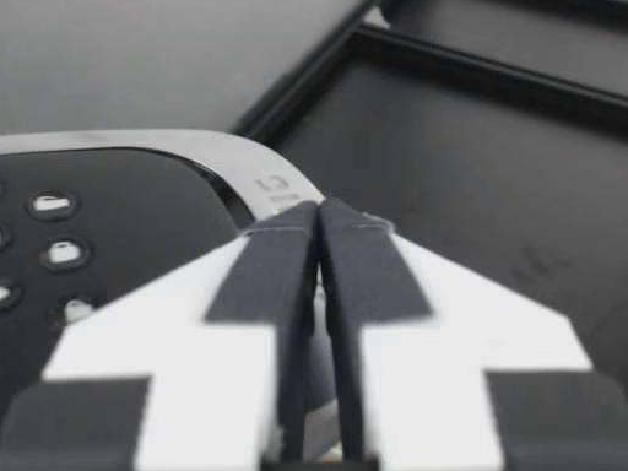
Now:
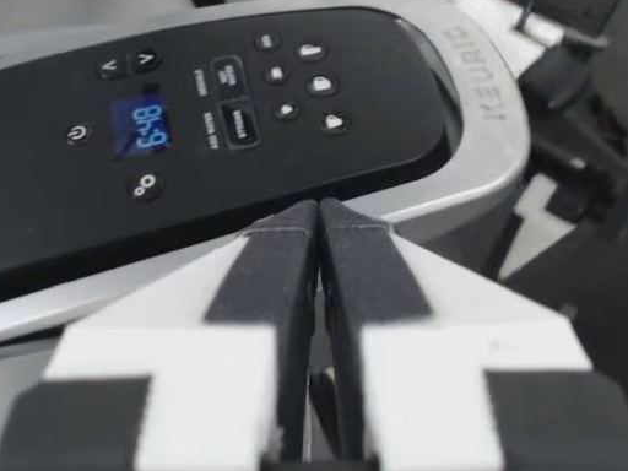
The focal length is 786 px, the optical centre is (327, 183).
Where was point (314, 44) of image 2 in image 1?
[59, 195]
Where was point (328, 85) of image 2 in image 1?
[75, 253]
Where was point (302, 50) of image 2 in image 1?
[38, 204]
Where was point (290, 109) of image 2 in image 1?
[4, 293]
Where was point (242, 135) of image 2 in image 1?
out of view
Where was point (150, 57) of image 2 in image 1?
out of view
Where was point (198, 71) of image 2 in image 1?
out of view
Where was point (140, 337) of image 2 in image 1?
on the gripper
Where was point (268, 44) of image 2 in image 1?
out of view
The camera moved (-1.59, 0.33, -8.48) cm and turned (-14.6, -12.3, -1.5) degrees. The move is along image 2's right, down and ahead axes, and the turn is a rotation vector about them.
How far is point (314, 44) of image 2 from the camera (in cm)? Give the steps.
In image 1: (59, 195)
Lens distortion: small
With the camera's turn undone = (59, 195) rotated by (14.6, 12.3, 1.5) degrees = (235, -10)
Disparity in x = 235 - 314 = -79 px
Pixels from centre = 235 - 327 = -92 px
Depth = (focal length * move right - pixels from centre * move ahead) / disparity = (786 * (-1.59) - (-92) * (-8.48)) / (-79) = (-1249.74 - 780.16) / (-79) = -2029.9 / (-79) = 25.7 cm
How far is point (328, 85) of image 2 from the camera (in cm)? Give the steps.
In image 1: (75, 253)
Lens distortion: small
With the camera's turn undone = (75, 253) rotated by (14.6, 12.3, 1.5) degrees = (252, 48)
Disparity in x = 252 - 328 = -76 px
Pixels from centre = 252 - 327 = -75 px
Depth = (focal length * move right - pixels from centre * move ahead) / disparity = (786 * (-1.59) - (-75) * (-8.48)) / (-76) = (-1249.74 - 636) / (-76) = -1885.74 / (-76) = 24.8 cm
